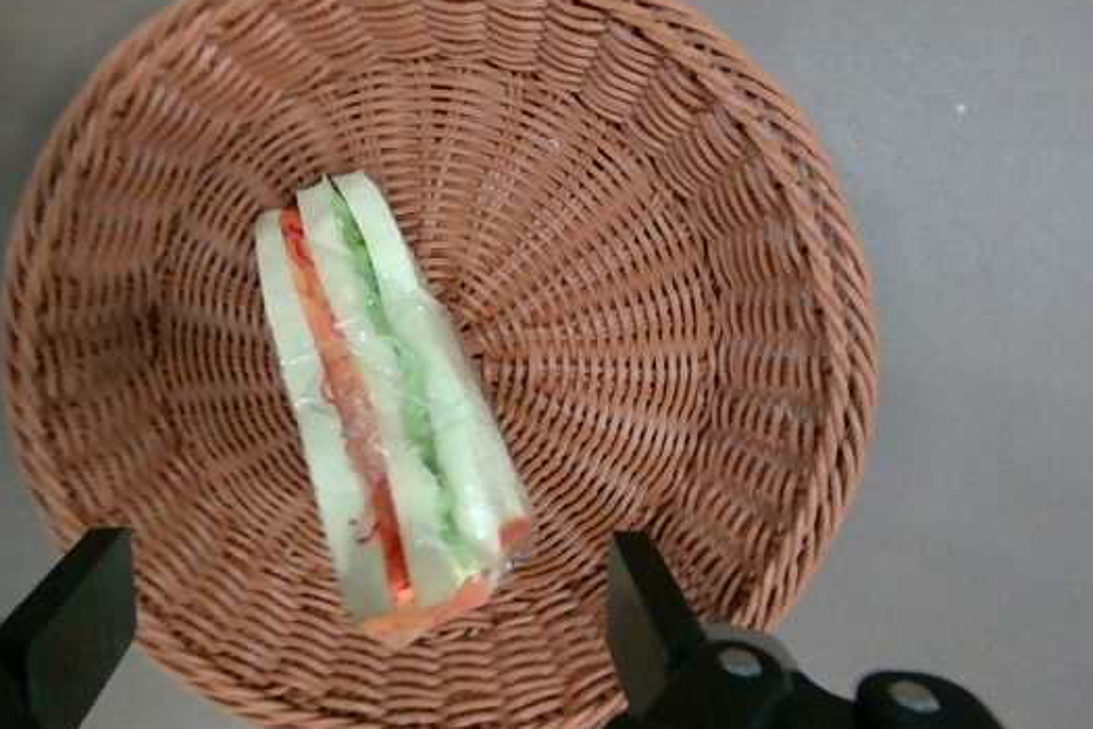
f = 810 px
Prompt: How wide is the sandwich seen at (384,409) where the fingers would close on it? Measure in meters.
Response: It's about 0.052 meters across.

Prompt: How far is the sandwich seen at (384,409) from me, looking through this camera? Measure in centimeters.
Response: I'd say 22.4 centimeters.

